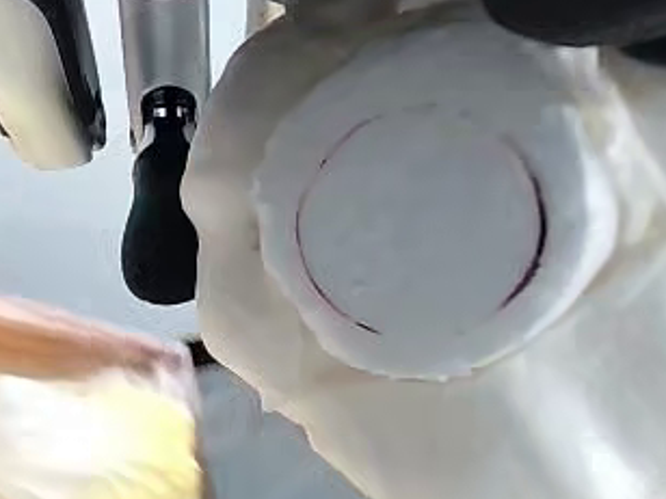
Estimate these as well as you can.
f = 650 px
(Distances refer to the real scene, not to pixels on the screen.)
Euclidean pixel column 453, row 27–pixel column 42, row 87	7.1 centimeters
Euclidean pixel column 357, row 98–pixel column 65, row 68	5.9 centimeters
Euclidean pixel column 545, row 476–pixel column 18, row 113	9.9 centimeters
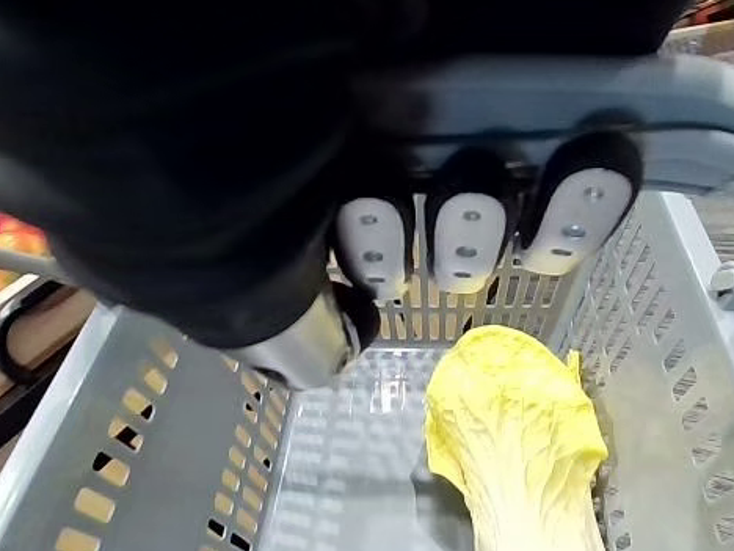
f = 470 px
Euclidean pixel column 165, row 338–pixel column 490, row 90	19.9 centimeters
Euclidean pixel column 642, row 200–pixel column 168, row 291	21.1 centimeters
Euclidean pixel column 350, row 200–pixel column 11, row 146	4.4 centimeters
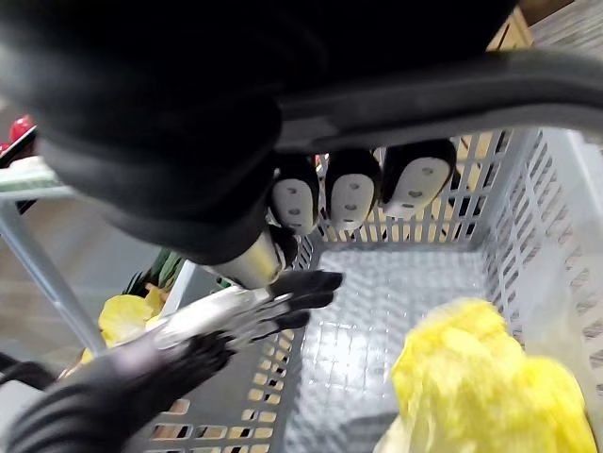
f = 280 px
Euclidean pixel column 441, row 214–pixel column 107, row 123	33.2 centimeters
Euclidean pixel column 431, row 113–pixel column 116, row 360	19.1 centimeters
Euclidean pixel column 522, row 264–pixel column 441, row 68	25.1 centimeters
